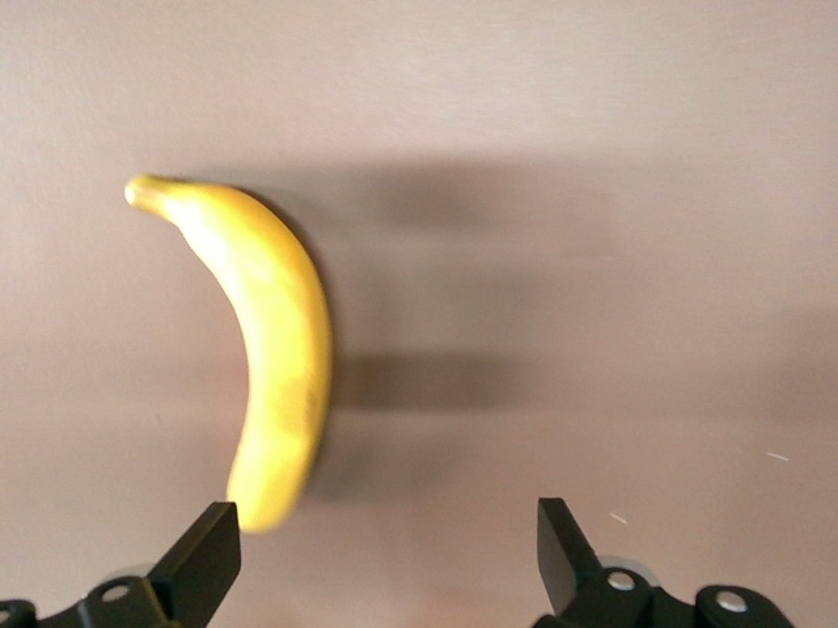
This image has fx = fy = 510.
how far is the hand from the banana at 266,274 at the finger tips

4.5 in

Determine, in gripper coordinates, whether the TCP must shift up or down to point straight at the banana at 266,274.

up

